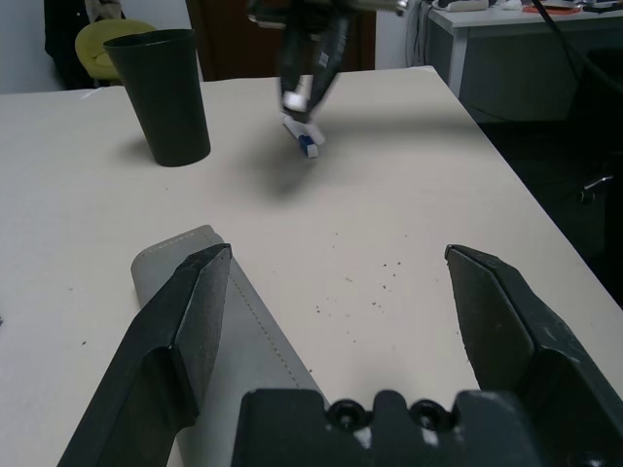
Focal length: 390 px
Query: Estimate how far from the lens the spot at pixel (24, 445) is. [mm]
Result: 176
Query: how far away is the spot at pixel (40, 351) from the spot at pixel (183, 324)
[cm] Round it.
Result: 19
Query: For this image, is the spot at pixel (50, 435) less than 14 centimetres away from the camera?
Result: No.
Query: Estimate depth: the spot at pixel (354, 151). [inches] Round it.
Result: 16
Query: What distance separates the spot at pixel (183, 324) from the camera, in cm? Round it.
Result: 8
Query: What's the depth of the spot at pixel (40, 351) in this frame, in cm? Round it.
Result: 22
